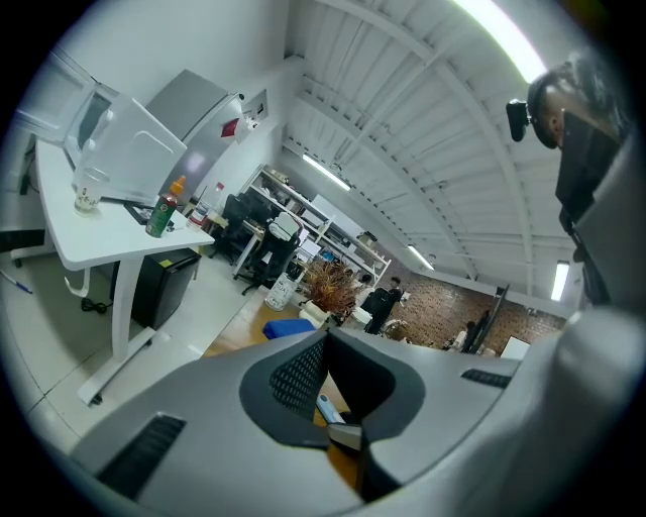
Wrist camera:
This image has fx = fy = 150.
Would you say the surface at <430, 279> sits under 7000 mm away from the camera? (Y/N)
Y
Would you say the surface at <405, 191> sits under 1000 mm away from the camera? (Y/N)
N
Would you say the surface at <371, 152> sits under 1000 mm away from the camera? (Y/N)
N
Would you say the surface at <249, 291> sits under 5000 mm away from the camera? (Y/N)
Y
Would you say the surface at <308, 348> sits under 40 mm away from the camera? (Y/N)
N
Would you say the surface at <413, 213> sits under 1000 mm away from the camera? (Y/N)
N
